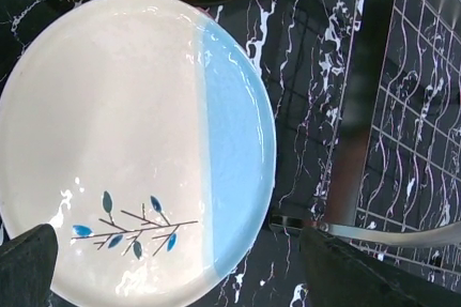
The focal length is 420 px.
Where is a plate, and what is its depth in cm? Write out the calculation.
Pixel: (135, 141)
Opposite edges: (41, 34), (228, 273)
Size in pixels = sqrt((228 - 41)**2 + (273 - 34)**2) = 303 px
True size ~ 20.6 cm
Distance from the camera = focal length * true size / size in pixels = 420 * 20.6 / 303 = 28.6 cm
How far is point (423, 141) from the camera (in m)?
0.567
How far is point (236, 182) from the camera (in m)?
0.319
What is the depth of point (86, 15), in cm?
23.7
